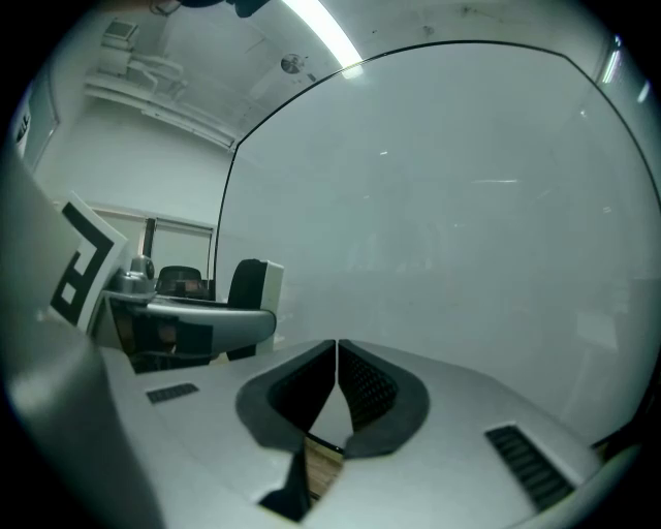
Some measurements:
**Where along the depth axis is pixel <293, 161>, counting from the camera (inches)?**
11.2 in

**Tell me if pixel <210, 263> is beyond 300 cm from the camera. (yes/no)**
no

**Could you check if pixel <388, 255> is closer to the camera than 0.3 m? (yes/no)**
yes

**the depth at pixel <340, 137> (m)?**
0.228 m

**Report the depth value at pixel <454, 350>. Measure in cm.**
13.1 cm

